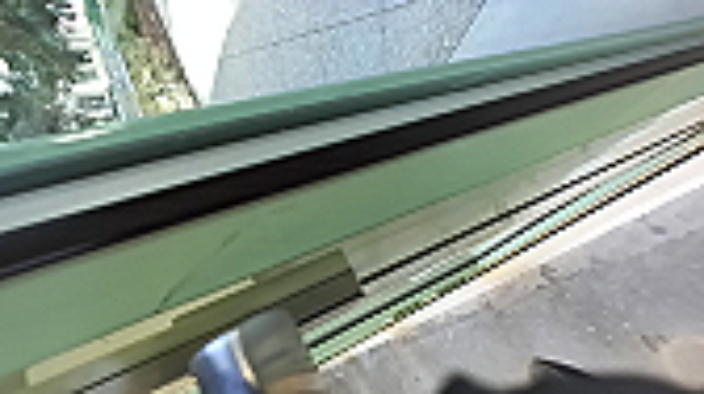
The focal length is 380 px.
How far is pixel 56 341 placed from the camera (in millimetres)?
170

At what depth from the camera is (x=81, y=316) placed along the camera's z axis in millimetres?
171

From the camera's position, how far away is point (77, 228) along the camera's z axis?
149 mm

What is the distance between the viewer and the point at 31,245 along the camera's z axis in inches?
5.57

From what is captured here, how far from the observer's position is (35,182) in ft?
0.499

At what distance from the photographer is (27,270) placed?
0.466 ft

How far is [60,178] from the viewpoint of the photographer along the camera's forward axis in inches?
6.14

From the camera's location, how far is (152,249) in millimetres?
160

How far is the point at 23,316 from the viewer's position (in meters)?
0.153
